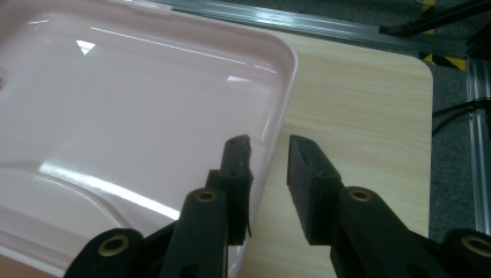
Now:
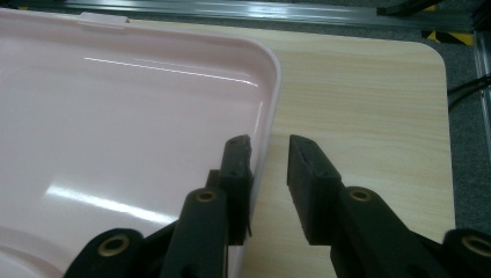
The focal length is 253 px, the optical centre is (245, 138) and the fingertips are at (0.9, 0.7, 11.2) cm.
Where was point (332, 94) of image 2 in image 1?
[333, 93]
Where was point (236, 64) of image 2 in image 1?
[260, 54]
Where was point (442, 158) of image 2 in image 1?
[423, 156]
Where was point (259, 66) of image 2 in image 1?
[280, 57]
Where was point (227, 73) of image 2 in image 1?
[250, 61]
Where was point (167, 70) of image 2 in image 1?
[197, 52]
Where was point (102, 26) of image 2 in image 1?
[150, 11]
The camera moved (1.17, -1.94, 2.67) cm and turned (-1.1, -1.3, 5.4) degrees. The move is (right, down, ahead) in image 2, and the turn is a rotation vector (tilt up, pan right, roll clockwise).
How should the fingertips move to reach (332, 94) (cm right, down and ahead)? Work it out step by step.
In image 1: (333, 93)
Lens distortion: small
Without the rotation = (333, 93) rotated by (1.1, 1.3, -5.4) degrees = (335, 79)
Parallax in y = 79 - 94 = -15 px
Pixels from centre = 79 - 138 = -59 px
Depth = (focal length * move down - pixels from centre * move ahead) / parallax = (253 * (-1.94) - (-59) * 2.67) / (-15) = (-490.82 - (-157.53)) / (-15) = -333.29 / (-15) = 22.2 cm
Right of the camera = (x - centre x) * depth / focal length = (332 - 245) * 22.2 / 253 = 7.6 cm
Down from the camera = (y - centre y) * depth / focal length = (94 - 138) * 22.2 / 253 = -3.9 cm
From the fingertips = (right, down, depth) - fingertips = (7.6, -3.9, 22.2) - (0.9, 0.7, 11.2) = (6.7, -4.6, 11.0) cm
Between the fingers? no
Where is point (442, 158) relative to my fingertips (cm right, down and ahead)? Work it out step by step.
In image 1: (423, 156)
Lens distortion: small
Without the rotation = (423, 156) rotated by (1.1, 1.3, -5.4) degrees = (432, 134)
Parallax in y = 134 - 158 = -24 px
Pixels from centre = 134 - 138 = -4 px
Depth = (focal length * move down - pixels from centre * move ahead) / parallax = (253 * (-1.94) - (-4) * 2.67) / (-24) = (-490.82 - (-10.68)) / (-24) = -480.14 / (-24) = 20.0 cm
Right of the camera ~ 15.8 cm
Down from the camera ~ 1.5 cm
From the fingertips = (right, down, depth) - fingertips = (15.8, 1.5, 20.0) - (0.9, 0.7, 11.2) = (14.9, 0.8, 8.8) cm
Between the fingers? no
